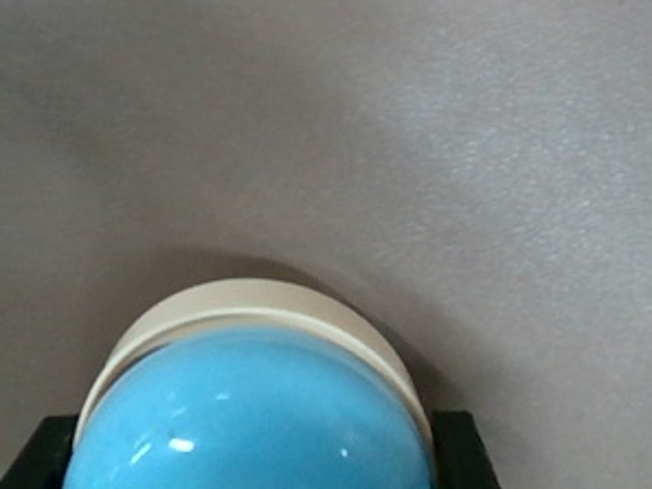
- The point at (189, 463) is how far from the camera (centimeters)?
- Roughly 12.7 cm
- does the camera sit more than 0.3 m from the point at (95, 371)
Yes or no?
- No
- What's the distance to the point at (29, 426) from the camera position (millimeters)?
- Roughly 168 mm
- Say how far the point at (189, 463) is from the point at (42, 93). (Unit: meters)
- Roughly 0.073 m
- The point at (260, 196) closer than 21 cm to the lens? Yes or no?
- Yes
